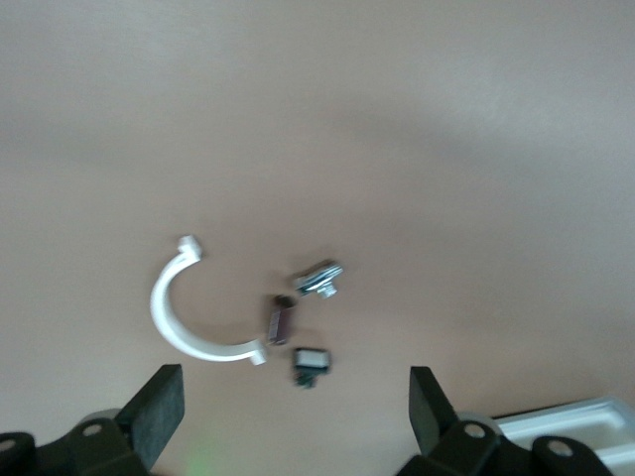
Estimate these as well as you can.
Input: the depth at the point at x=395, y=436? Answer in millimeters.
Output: Its depth is about 637 mm.
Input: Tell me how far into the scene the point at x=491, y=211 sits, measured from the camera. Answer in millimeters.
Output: The point at x=491, y=211 sits about 481 mm away.
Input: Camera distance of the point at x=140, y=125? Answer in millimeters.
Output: It's 405 mm away.
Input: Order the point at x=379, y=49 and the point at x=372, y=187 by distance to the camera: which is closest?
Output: That would be the point at x=379, y=49.
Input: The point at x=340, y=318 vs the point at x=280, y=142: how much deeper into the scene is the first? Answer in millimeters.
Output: The gap is 105 mm.
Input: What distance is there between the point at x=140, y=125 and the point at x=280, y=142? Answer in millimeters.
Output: ~149 mm
